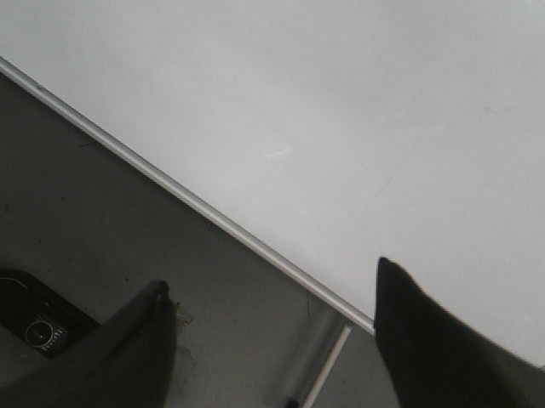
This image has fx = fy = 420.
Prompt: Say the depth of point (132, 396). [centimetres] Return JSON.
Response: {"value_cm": 8.4}

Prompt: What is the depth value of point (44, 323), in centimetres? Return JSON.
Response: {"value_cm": 83.4}

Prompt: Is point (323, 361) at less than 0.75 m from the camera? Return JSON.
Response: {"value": false}

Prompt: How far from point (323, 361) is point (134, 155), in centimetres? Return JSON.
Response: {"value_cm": 83.2}

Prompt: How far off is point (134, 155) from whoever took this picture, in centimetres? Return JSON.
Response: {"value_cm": 45.8}

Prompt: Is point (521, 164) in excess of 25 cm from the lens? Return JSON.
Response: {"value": true}

